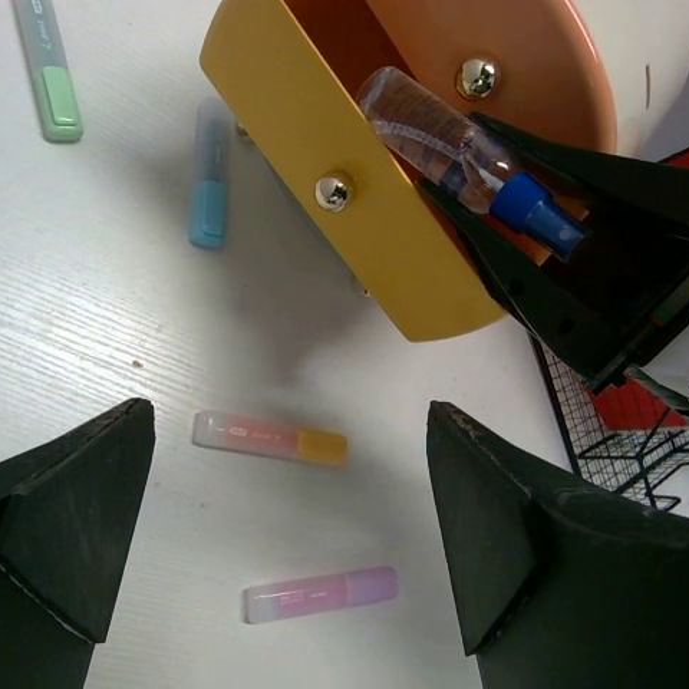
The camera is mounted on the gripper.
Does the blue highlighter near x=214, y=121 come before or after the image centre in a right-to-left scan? after
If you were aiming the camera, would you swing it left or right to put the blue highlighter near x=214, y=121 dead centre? left
